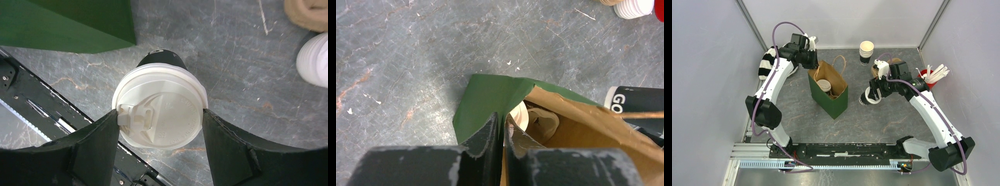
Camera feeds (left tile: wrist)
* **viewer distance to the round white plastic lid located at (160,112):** 5.5 in.
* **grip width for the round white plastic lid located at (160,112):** 3.1 in.
